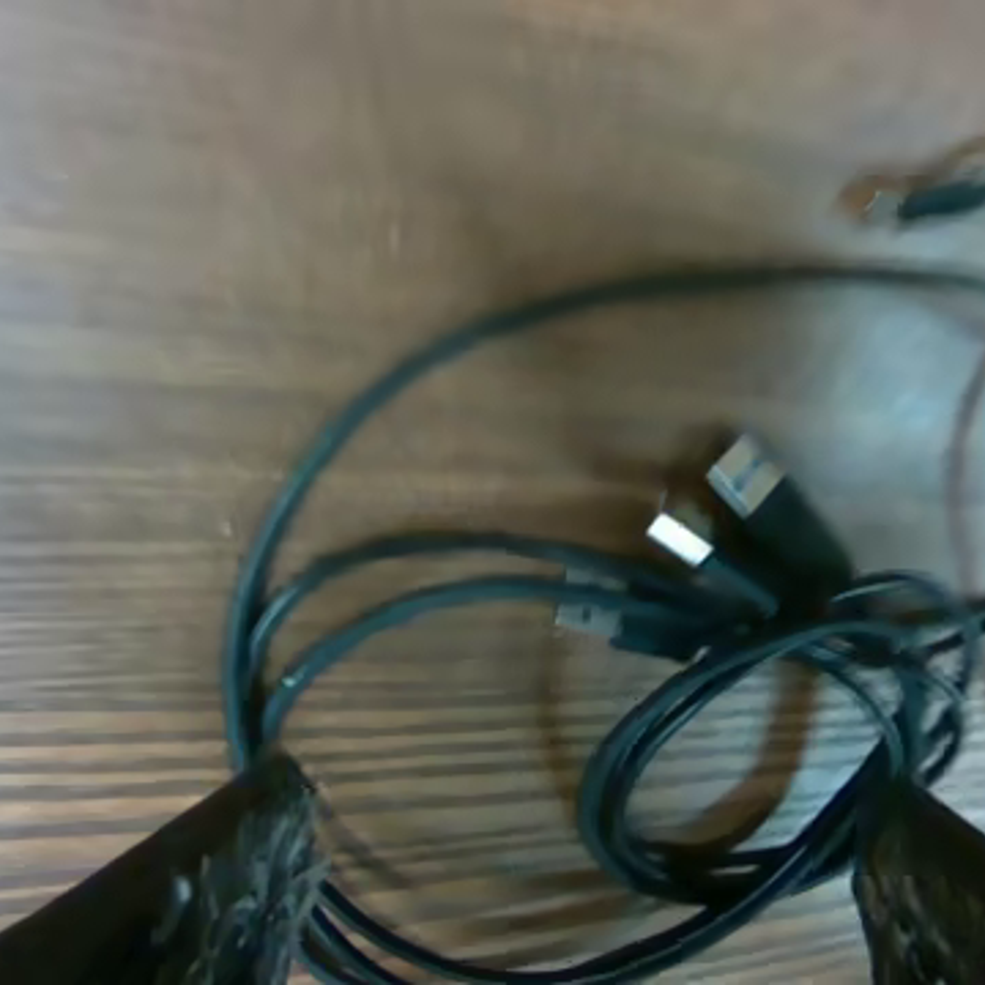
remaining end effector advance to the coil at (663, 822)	8.0 centimetres
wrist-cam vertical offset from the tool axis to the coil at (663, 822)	Down 8.5 centimetres
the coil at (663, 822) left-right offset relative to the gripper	Right 1.6 centimetres
